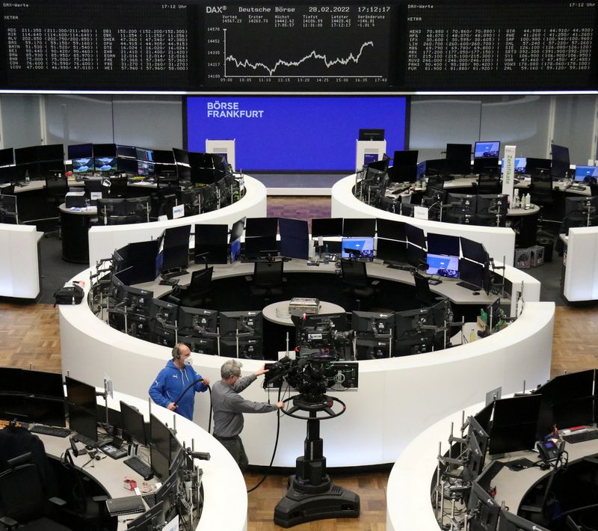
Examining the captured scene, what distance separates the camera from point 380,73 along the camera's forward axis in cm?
1641

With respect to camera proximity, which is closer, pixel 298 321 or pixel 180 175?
pixel 298 321

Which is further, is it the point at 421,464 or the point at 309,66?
the point at 309,66

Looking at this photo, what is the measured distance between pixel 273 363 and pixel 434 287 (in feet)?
11.3

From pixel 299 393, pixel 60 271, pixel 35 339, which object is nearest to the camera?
pixel 299 393

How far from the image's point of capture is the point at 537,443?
21.3 ft

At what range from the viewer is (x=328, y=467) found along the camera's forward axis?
301 inches

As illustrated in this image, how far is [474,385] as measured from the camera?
7844 millimetres

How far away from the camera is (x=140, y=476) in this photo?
6.11 metres

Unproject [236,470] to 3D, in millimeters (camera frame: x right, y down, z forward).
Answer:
(-404, 1324, 5879)

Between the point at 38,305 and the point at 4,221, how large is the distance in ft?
5.16

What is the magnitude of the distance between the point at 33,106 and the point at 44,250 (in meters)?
4.82

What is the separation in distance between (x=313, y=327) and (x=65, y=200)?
7.07 m

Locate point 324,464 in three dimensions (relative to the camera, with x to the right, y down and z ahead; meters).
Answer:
(0.20, 1.56, 7.12)

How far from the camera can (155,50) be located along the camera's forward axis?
1617 cm

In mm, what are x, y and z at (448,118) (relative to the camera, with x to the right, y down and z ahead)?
(2939, -2880, 17797)

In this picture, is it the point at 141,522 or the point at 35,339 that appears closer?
the point at 141,522

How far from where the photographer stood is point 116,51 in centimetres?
1619

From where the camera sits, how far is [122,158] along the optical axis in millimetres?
15359

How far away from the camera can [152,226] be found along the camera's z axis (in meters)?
11.5

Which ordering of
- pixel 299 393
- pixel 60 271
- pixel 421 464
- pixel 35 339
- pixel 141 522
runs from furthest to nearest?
pixel 60 271 → pixel 35 339 → pixel 299 393 → pixel 421 464 → pixel 141 522

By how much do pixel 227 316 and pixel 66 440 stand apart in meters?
1.93

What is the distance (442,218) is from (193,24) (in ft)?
20.6
